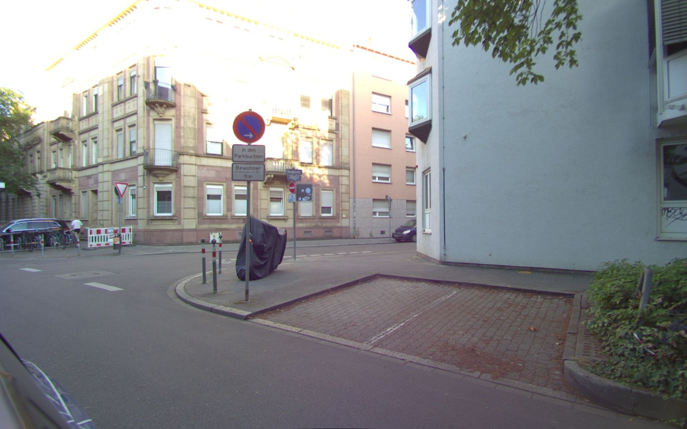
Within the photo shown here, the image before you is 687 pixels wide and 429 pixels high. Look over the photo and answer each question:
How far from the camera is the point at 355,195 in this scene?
26.7 m

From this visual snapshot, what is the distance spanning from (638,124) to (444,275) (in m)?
5.31

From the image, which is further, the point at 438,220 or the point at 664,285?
the point at 438,220

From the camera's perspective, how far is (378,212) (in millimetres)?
28210

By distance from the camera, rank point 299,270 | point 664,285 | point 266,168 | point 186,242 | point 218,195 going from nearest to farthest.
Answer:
point 664,285 < point 266,168 < point 299,270 < point 186,242 < point 218,195

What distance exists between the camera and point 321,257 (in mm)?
14284

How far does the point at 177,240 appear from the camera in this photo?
20.2 m

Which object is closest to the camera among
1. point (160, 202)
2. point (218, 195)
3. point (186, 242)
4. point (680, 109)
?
point (680, 109)

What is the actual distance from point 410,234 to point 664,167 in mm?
17260

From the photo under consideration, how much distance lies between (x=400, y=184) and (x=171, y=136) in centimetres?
1715

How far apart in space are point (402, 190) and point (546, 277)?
2120 cm

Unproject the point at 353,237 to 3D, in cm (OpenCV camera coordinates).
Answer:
(112, 177, 2656)

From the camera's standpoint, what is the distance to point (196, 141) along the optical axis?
68.4 ft

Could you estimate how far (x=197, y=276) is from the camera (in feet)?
32.3

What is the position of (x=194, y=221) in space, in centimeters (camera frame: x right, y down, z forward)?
(-831, 44, 2058)

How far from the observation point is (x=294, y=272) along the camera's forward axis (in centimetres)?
991

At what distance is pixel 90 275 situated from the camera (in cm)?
1014

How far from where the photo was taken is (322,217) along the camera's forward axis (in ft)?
82.7

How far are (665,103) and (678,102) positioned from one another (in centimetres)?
79

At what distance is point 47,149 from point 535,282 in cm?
3660

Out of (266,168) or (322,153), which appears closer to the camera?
(266,168)

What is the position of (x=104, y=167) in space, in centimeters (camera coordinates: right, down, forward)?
(-1525, -290, 2327)

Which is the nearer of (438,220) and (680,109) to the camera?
(680,109)
